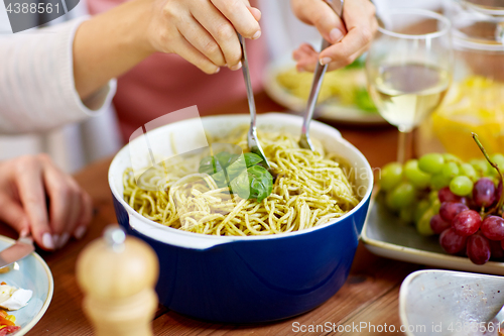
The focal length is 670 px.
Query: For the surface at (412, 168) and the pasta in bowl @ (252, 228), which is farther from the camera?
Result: The surface at (412, 168), it's more distant.
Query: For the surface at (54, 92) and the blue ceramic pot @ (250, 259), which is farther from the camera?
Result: The surface at (54, 92), it's more distant.
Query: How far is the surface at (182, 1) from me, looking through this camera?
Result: The camera is 58.1 centimetres from the surface at (182, 1).
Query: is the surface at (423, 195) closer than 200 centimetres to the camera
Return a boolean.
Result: true
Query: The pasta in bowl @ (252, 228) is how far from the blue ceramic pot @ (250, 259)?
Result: Roughly 4.4 centimetres.
